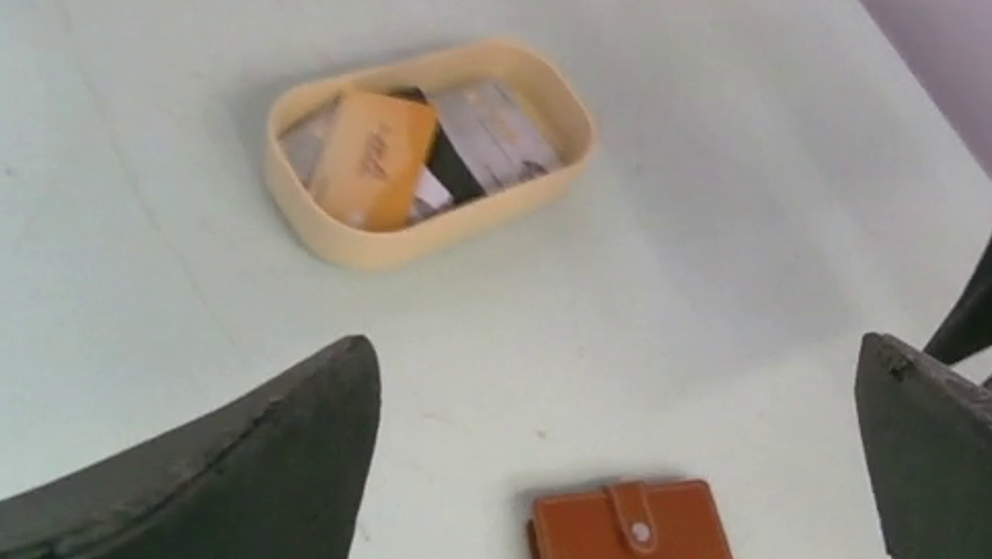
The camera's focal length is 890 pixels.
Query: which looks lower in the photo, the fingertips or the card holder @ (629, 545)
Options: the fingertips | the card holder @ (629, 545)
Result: the card holder @ (629, 545)
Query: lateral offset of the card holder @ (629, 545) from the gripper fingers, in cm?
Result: Right 0.4cm.
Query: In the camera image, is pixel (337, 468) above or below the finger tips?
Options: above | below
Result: below
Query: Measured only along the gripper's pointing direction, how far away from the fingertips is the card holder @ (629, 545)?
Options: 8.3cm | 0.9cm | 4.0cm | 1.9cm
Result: 8.3cm
